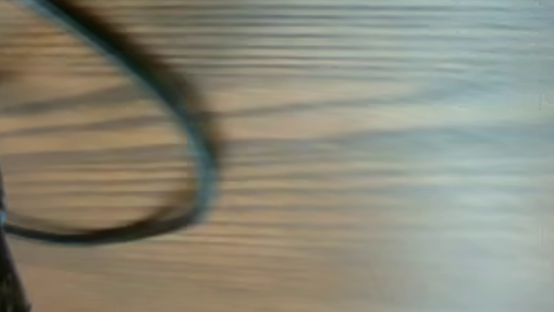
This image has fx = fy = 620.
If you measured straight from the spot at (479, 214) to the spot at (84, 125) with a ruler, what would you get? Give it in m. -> 0.111
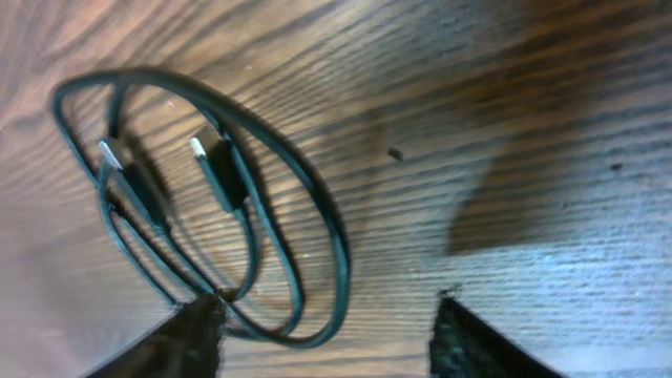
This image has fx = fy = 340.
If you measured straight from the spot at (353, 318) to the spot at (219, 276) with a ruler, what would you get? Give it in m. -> 0.071
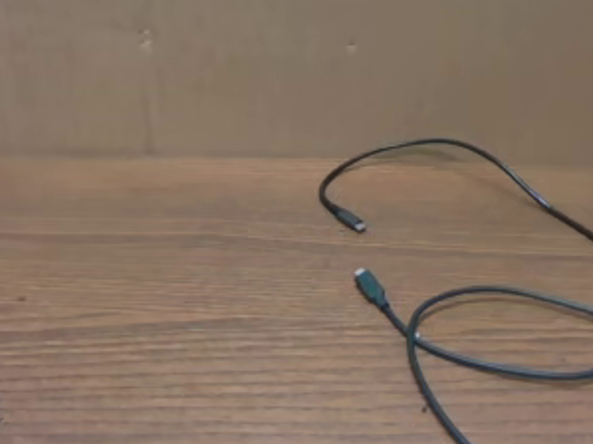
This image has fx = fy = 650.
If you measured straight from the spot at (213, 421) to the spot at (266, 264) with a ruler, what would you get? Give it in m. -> 0.149
